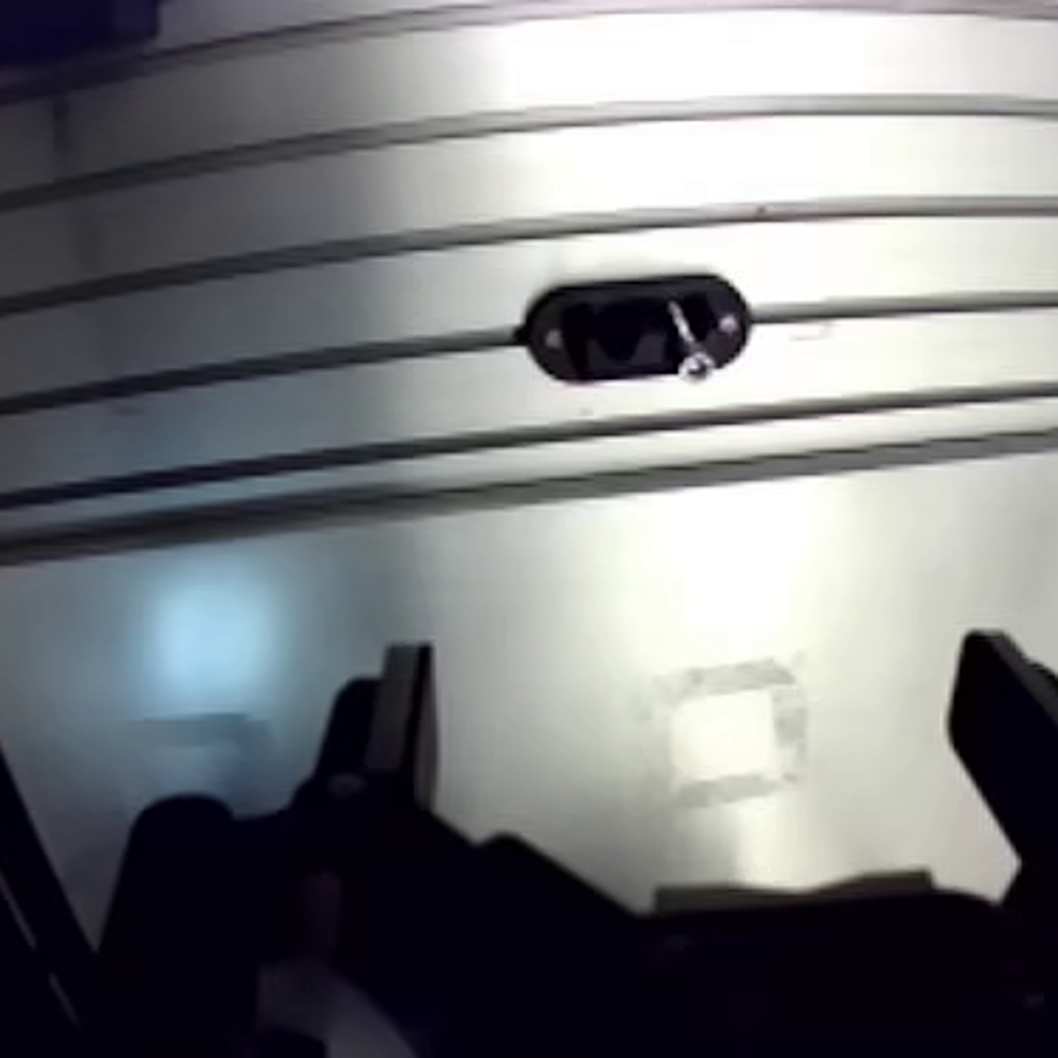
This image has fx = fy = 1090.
**Grasp planning: width of the black oval holder?**
45 millimeters

**Next: overall length of the black oval holder.**
109 millimeters

**From this vantage point, how far off is the black oval holder?**
477 millimeters

